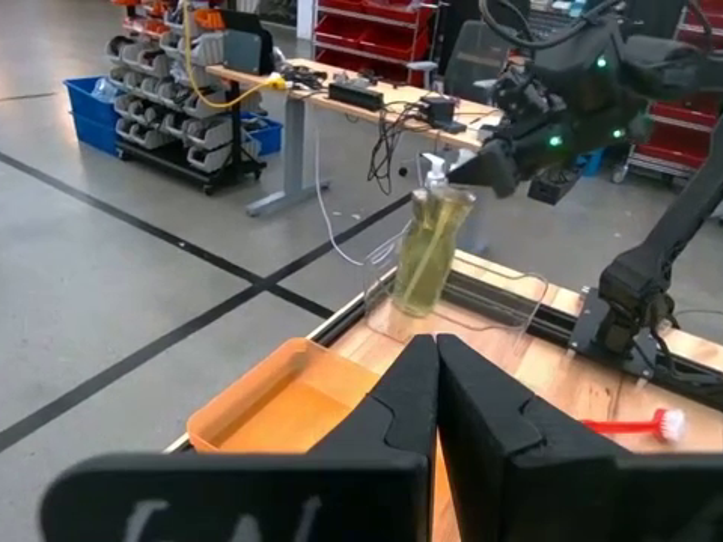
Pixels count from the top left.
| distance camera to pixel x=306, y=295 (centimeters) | 228 |
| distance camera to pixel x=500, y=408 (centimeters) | 7 |
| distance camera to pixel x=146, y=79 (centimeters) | 299 |
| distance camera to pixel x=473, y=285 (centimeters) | 87 |
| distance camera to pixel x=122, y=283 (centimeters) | 224 |
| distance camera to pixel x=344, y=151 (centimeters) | 396 |
